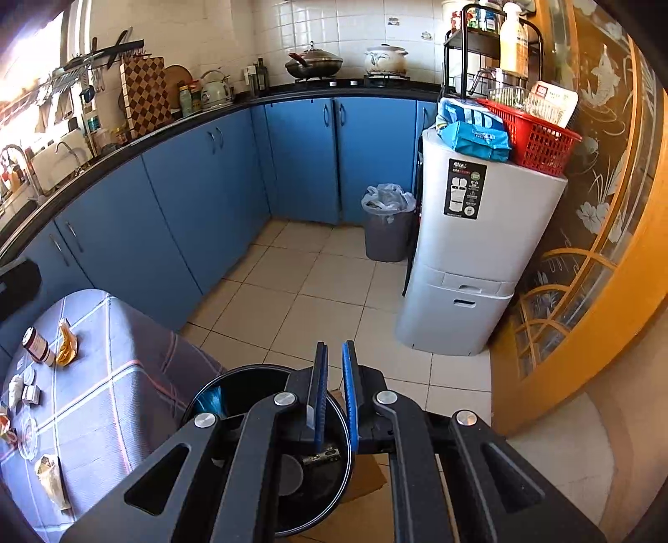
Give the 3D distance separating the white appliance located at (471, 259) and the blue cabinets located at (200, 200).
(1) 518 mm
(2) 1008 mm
2
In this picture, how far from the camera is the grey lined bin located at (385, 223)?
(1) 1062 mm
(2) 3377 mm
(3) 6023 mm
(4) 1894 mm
1
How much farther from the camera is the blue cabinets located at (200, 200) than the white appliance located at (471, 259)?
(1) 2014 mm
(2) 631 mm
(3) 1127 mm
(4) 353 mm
4
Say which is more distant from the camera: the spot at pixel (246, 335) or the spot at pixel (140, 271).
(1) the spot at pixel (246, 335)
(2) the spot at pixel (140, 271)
1
